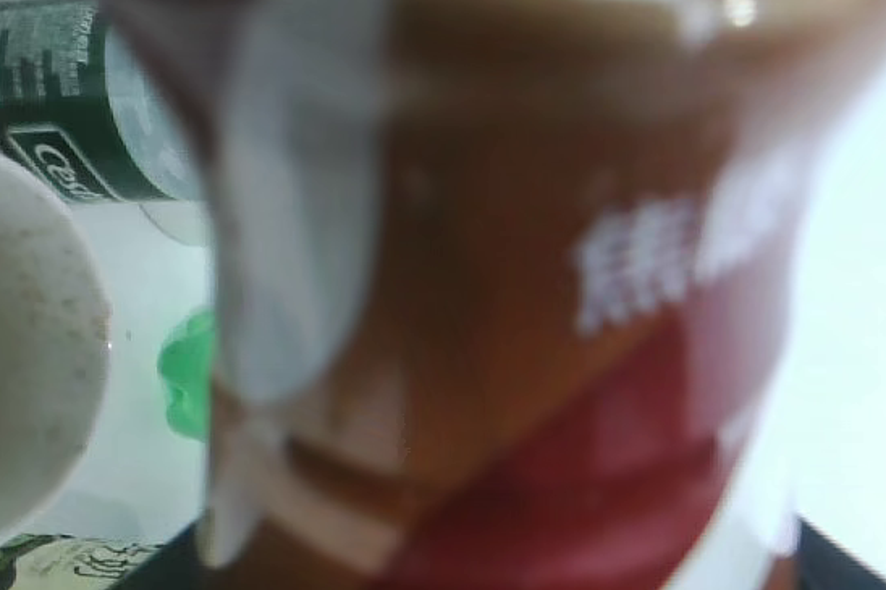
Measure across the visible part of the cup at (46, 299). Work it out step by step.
Real size ~ 6.5 cm
Opposite edges: (46, 186), (46, 506)
Size in the image = 506 - 186 = 320 px
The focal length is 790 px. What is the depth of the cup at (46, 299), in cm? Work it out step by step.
Depth = focal length * real size / size in the image = 790 * 6.5 / 320 = 16.0 cm
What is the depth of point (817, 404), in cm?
43.5
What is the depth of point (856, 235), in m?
0.43
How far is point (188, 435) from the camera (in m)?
0.34
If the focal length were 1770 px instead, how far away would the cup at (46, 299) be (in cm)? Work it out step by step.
Depth = focal length * real size / size in the image = 1770 * 6.5 / 320 = 36.0 cm
